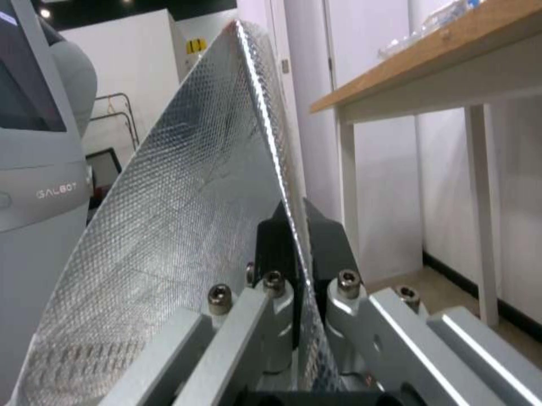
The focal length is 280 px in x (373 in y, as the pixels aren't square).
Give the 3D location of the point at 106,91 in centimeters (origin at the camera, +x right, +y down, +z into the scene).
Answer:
(-180.3, -91.9, 295.6)

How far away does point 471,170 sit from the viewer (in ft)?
3.097

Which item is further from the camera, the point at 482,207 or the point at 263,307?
the point at 482,207

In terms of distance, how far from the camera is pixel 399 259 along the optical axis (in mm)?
1448

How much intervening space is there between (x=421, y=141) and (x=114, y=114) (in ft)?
9.611

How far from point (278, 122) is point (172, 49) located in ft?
11.383

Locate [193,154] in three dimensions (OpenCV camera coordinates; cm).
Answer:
(-4.5, -2.1, 15.5)

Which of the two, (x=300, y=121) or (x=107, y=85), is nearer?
(x=300, y=121)

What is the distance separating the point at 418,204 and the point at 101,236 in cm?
152.7

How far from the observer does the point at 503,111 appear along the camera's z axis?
2.972ft

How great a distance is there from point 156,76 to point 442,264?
10.020 feet

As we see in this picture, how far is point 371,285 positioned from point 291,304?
1433 mm

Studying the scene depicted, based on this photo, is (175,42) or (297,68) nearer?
(297,68)

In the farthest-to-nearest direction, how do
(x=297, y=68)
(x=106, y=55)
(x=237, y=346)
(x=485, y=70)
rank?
(x=106, y=55)
(x=297, y=68)
(x=485, y=70)
(x=237, y=346)

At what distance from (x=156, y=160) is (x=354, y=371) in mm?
124

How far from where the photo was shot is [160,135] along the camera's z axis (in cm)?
14.8

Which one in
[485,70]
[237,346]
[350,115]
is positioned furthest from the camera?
[350,115]

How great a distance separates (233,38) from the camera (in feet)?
0.456

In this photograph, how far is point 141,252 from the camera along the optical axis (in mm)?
156

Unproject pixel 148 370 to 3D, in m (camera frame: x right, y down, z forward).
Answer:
(-0.030, 0.030, 0.065)

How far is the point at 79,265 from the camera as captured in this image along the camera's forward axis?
0.481ft

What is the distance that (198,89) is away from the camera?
145mm

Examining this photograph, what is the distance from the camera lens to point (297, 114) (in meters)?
1.300
